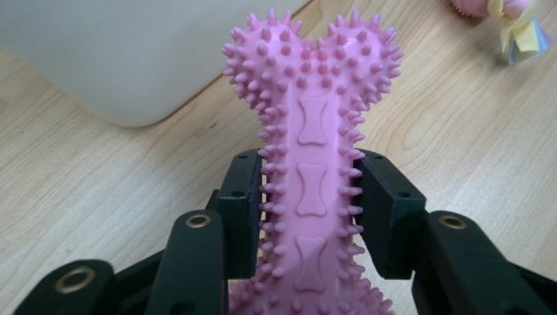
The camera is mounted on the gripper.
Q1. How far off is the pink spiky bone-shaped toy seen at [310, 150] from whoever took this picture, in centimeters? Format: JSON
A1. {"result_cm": 7.8}

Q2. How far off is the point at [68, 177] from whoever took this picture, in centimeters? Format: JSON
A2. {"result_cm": 19.0}

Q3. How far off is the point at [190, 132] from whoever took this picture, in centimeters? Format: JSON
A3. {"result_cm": 20.5}

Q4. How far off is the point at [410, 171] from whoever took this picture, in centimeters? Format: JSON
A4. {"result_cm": 20.5}

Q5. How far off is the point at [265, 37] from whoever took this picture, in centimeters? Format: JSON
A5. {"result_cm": 8.4}

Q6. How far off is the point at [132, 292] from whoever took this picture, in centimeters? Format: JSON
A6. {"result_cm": 6.3}

